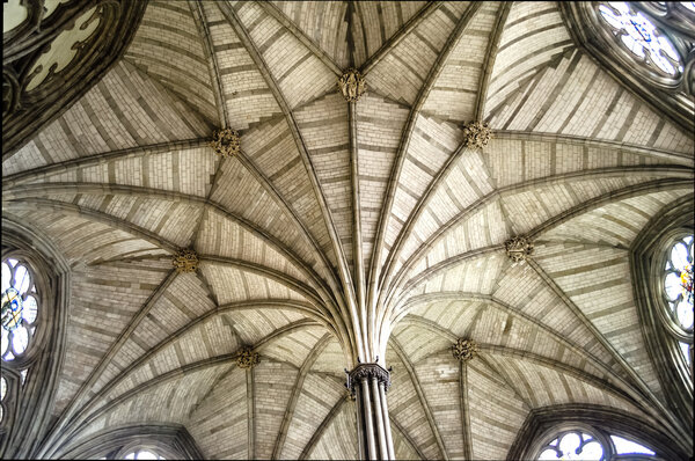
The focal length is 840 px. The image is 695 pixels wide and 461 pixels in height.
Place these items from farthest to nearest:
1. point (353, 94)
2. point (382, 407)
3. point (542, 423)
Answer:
point (542, 423), point (353, 94), point (382, 407)

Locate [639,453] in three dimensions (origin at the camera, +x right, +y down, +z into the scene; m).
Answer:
(6.94, 5.29, 20.02)

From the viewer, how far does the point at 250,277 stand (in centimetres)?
2067

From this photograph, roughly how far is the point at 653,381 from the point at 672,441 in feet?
4.67

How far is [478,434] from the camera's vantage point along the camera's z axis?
2277 centimetres

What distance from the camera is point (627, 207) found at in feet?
63.8

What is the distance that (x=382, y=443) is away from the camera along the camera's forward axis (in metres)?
15.2

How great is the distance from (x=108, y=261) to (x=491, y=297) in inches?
375

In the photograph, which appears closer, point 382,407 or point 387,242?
point 382,407

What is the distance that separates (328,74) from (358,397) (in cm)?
724

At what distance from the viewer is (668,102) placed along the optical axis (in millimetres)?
17391

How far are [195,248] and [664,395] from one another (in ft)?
37.9

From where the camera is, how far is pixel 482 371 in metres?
22.8

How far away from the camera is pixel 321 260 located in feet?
62.8

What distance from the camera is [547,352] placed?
846 inches

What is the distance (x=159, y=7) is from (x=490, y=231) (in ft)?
30.1

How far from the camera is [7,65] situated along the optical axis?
15461 millimetres

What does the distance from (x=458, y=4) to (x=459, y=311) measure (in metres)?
8.12

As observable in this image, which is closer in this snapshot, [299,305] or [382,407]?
[382,407]

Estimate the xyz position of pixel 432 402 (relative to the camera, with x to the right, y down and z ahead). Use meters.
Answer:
(2.33, 4.72, 23.14)

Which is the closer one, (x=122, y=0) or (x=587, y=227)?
(x=122, y=0)

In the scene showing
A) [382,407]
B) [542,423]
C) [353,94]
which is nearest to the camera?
[382,407]

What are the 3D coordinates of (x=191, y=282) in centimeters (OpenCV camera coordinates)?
(-387, 128, 2097)
